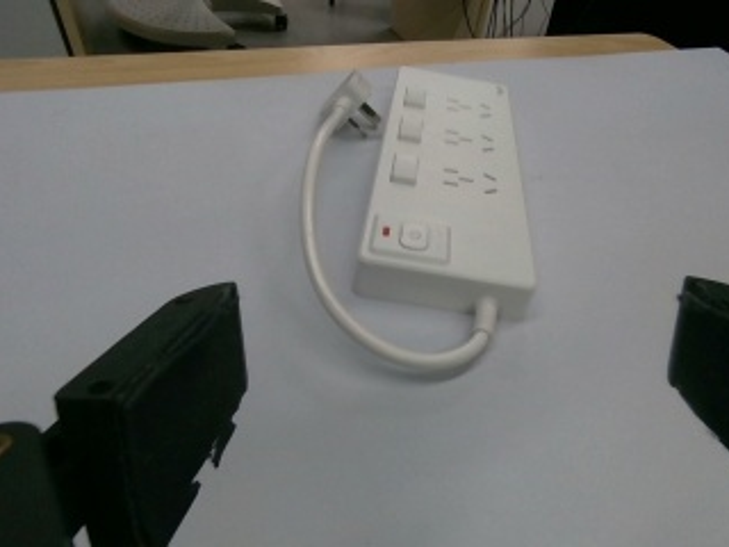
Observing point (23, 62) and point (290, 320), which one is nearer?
point (290, 320)

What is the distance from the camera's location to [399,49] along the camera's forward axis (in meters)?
0.509

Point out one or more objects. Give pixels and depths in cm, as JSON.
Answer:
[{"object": "power strip", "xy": [449, 188], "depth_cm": 27.3}]

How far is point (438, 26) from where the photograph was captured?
1.844 meters

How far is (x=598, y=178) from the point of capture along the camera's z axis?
341 mm

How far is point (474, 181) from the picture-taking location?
28.0cm

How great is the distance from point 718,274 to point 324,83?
1.019 ft

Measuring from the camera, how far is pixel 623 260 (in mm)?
282

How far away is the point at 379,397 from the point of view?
207 mm

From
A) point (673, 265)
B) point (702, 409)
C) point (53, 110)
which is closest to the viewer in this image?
point (702, 409)

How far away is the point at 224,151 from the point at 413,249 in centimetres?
15.3

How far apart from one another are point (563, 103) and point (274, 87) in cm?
24.5

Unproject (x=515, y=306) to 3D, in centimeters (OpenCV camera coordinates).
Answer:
(7.4, 1.6, 23.5)

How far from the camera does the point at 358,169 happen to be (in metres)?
0.319

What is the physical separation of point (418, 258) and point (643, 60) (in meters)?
0.462

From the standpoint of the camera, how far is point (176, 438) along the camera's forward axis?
0.235 feet

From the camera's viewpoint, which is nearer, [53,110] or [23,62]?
[53,110]

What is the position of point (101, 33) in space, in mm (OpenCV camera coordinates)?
(-926, -851, 1822)
